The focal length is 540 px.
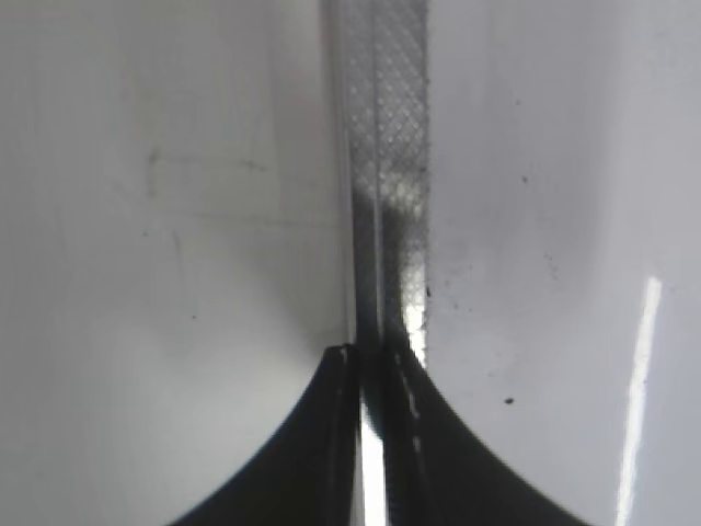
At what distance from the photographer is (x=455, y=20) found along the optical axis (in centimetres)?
10.8

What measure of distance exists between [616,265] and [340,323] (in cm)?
6.7

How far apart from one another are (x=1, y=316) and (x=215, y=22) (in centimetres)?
7.5

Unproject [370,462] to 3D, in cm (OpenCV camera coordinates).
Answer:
(0.4, 4.4, 11.0)

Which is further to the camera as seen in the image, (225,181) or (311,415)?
(225,181)

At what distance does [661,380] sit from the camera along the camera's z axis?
0.140 m

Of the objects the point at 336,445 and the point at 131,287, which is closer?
the point at 336,445

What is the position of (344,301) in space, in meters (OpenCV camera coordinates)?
(-0.001, 0.013, 0.121)

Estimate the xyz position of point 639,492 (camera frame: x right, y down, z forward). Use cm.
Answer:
(8.0, 6.8, 15.0)

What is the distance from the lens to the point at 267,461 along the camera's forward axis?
75 millimetres

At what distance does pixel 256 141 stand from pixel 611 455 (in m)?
0.123

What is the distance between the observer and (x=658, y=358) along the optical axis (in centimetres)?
13.8

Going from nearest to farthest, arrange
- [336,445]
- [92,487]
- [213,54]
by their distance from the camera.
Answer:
[336,445] < [213,54] < [92,487]

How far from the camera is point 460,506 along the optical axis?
64 millimetres

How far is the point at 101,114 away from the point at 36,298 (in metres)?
0.041

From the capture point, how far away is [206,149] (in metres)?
0.108

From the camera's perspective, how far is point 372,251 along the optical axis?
11.7 cm

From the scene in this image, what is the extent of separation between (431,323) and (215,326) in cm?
4.9

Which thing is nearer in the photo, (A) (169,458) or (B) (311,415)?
(B) (311,415)

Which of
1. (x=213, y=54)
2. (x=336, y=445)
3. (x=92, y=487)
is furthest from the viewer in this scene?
(x=92, y=487)

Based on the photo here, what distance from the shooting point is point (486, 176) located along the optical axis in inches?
4.66

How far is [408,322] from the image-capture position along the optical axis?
0.122m

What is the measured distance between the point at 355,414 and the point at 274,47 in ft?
0.228
